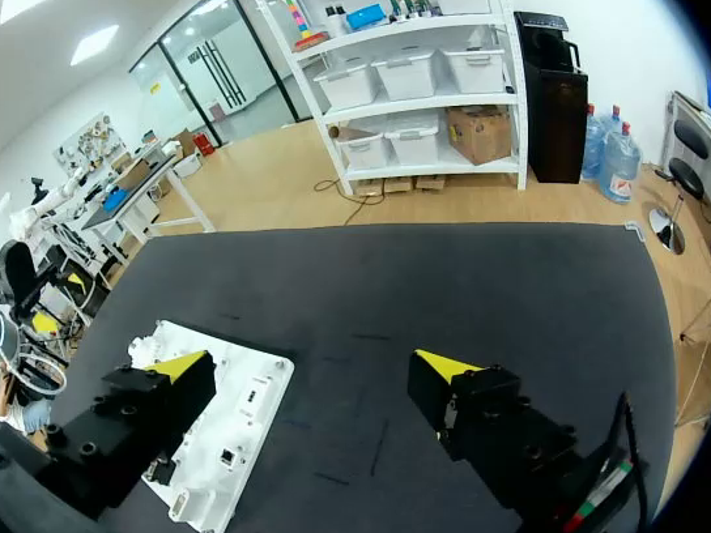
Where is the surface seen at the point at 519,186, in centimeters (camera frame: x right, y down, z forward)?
(92.0, -43.1, 129.2)

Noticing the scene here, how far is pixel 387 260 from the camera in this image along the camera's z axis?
361mm

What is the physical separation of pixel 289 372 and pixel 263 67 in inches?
124.90

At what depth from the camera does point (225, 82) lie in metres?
2.450

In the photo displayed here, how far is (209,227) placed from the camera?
179.1cm

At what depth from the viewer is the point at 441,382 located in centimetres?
8.3

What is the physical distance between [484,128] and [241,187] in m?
1.981

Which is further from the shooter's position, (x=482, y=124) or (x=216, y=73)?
(x=216, y=73)

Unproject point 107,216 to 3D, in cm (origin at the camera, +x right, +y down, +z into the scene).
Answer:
(-155.1, -31.7, 120.5)

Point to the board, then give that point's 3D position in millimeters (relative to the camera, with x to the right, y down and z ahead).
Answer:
[248,387], at (-113, 133, 265)

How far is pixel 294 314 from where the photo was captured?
1.146 feet

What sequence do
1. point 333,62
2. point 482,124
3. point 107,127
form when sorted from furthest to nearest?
point 107,127 > point 333,62 > point 482,124

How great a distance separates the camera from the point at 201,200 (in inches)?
92.52

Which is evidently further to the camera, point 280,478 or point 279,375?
point 279,375

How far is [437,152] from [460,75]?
494 mm

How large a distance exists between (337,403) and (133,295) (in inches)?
22.77

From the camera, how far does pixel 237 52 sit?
7.070ft

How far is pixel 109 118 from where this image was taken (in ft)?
6.671
